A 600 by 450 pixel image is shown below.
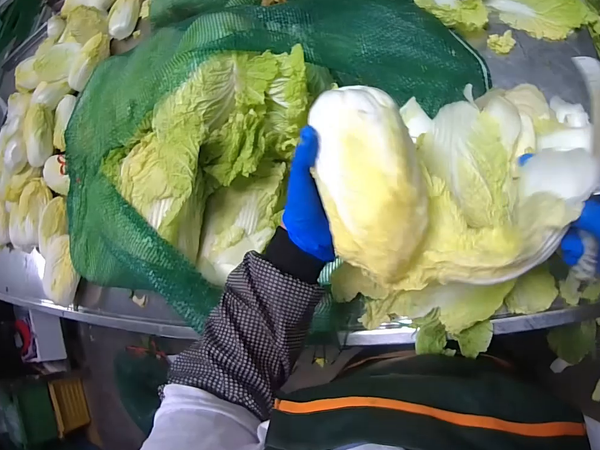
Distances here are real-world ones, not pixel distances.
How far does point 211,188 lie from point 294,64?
0.225 m

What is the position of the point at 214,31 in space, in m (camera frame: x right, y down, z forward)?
(-0.138, -0.262, 0.465)

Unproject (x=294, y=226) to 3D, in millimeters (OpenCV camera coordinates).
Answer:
(-5, 1, 371)

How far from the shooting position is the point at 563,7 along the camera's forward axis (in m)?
0.434

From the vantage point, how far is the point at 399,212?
279 mm

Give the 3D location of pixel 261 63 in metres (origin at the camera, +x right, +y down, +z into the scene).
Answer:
(-0.063, -0.217, 0.479)

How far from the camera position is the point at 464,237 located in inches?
12.55

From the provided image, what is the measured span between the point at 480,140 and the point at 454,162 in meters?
0.049

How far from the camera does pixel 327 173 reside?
1.070 feet

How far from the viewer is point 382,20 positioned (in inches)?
19.09

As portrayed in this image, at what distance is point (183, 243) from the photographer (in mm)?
502

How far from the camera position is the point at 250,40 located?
1.531 feet

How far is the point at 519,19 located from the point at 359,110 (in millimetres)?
448

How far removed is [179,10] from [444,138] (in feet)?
1.801

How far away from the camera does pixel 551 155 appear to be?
9.80 inches

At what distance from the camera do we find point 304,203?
0.360 metres

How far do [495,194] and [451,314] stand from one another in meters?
0.172

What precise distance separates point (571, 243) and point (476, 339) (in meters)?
0.219
